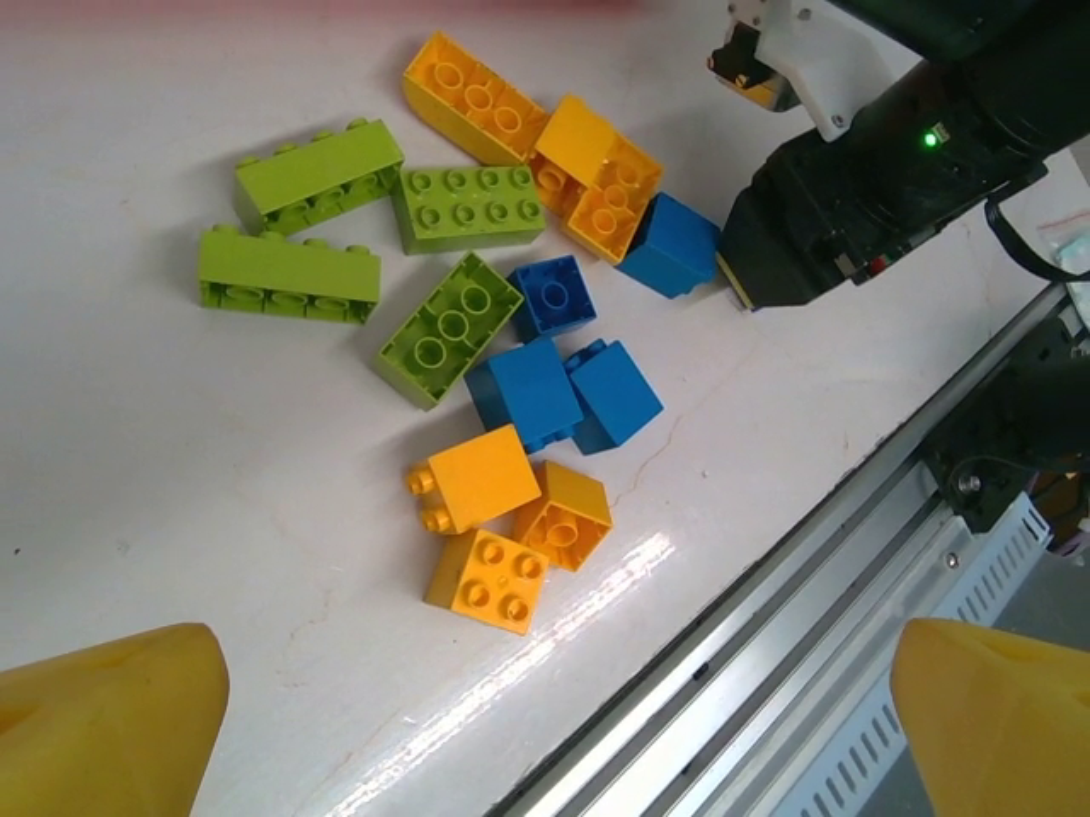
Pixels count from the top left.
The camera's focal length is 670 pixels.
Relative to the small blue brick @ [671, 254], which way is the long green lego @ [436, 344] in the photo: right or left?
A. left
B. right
A.
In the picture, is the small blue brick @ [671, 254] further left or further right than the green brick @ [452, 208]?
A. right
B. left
A.
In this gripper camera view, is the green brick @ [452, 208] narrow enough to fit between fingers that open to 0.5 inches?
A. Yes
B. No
B.
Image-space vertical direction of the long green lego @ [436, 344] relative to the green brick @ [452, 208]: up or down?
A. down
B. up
A.
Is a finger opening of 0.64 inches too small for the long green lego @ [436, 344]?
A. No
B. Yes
B.
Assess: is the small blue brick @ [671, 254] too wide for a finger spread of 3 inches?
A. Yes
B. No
B.
